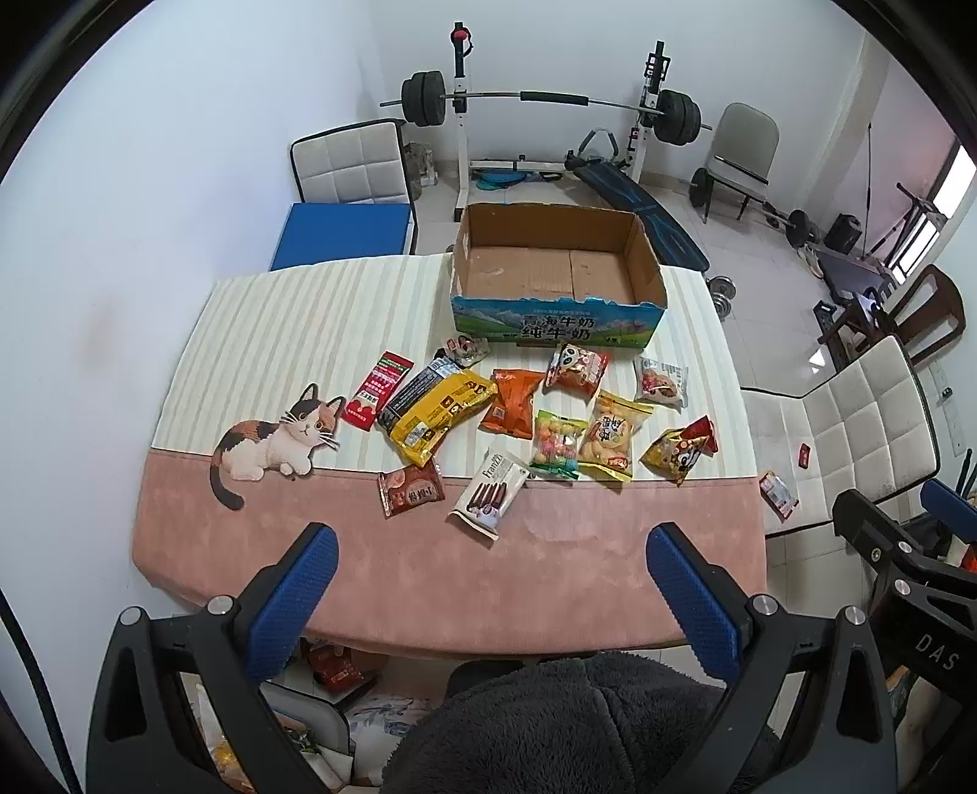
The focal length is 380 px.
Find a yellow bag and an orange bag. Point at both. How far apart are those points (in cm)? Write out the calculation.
Yellow bag: pixel (437, 407), depth ≈ 51.1 cm
Orange bag: pixel (516, 400), depth ≈ 52.8 cm
Difference in the image plane ≈ 11.0 cm
Depth difference = 52.8 - 51.1 = 1.7 cm
Total distance = √(difference in the image plane² + depth difference²) = √(11.0² + 1.7²) = 11.1 cm
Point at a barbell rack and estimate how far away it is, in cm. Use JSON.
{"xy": [550, 98], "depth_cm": 113.4}
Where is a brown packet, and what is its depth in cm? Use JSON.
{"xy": [411, 487], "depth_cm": 49.0}
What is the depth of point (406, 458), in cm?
50.6
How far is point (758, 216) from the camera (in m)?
1.709
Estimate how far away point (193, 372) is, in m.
0.581
